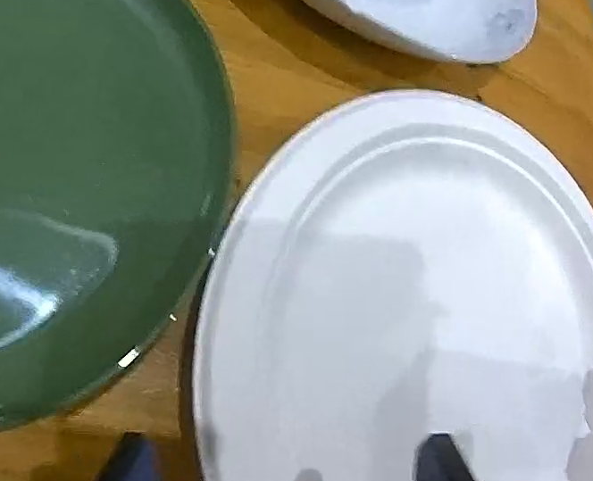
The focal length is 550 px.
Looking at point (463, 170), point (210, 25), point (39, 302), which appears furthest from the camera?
point (463, 170)

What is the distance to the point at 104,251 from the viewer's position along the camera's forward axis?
0.477 feet

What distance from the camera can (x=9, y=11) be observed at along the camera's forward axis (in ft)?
0.490

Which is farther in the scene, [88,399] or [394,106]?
[394,106]

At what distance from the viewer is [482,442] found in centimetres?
18.9

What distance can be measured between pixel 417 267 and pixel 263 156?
0.221 ft

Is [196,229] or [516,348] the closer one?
[196,229]

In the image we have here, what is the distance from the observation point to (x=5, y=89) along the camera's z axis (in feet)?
0.473

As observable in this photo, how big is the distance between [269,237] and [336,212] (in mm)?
28

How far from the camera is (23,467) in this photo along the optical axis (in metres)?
0.125

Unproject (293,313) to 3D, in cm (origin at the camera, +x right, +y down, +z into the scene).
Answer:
(-0.1, 2.3, 16.9)

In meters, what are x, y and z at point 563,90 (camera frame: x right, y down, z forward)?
(0.151, -0.089, 0.280)

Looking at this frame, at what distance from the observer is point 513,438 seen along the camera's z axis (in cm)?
19.6

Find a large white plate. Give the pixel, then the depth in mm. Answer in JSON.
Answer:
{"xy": [411, 327], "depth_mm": 188}

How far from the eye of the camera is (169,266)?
0.146 m

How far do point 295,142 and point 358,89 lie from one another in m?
0.052

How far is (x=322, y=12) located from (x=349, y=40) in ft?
0.071

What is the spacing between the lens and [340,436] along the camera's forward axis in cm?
16.5
